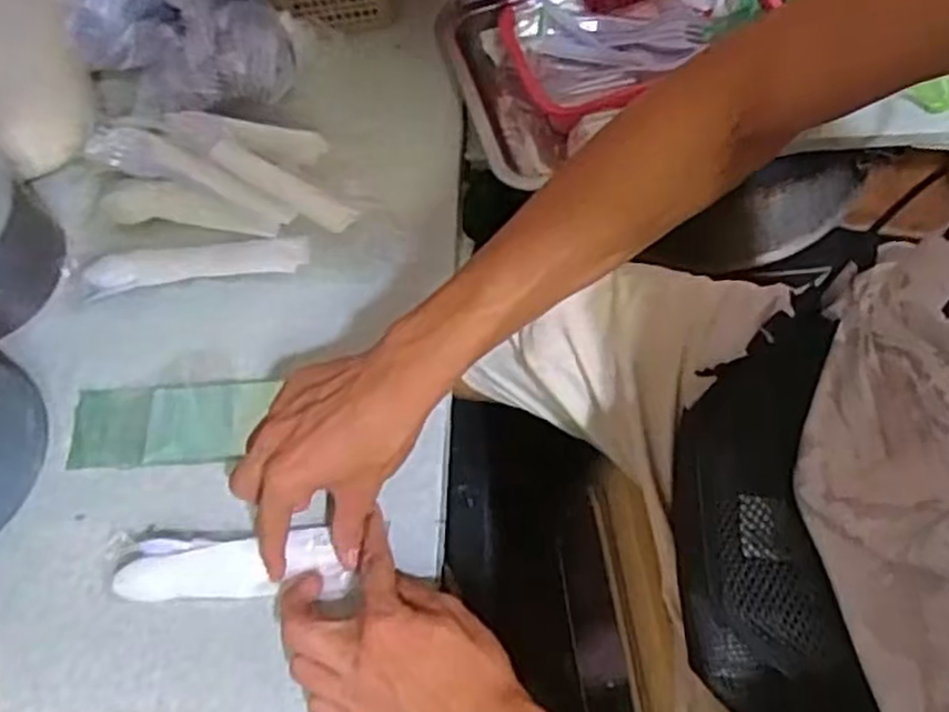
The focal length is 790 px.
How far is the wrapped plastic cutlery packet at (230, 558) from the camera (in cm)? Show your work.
Endpoints: (110, 580), (350, 574)
Real span ≈ 15.8 cm
Span in the image = sqrt((350 - 110)^2 + (580 - 574)^2) = 240 px
Distance = focal length * real span / span in the image = 790 * 15.8 / 240 = 52.0 cm
